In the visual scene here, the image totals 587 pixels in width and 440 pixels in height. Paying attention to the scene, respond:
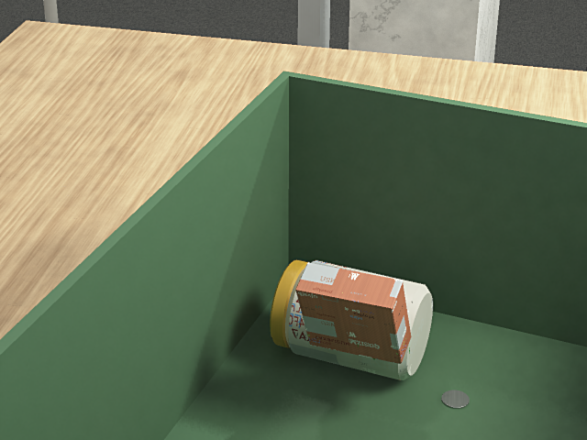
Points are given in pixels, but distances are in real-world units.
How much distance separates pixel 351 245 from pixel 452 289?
0.341 feet

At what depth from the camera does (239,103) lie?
158.6cm

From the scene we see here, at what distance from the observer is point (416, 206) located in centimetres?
113.1

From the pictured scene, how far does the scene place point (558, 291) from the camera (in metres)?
1.11

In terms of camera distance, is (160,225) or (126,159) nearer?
(160,225)

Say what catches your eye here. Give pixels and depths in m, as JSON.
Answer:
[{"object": "coin", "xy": [455, 399], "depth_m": 1.061}]

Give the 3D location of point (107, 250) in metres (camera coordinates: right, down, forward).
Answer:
(-0.129, 0.021, 0.859)

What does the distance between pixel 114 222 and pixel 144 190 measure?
75 mm

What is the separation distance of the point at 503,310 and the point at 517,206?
11.1 centimetres

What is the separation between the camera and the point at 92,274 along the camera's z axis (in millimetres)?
844

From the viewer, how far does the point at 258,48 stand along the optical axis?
5.721 ft

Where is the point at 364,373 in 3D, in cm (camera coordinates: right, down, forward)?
(6.3, 13.6, 109.5)

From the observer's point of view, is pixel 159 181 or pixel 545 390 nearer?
pixel 545 390

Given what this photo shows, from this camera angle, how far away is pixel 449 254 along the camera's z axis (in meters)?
1.14

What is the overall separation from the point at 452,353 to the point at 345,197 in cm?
17.4

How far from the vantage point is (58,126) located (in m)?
1.52

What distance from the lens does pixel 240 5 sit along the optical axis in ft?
14.28
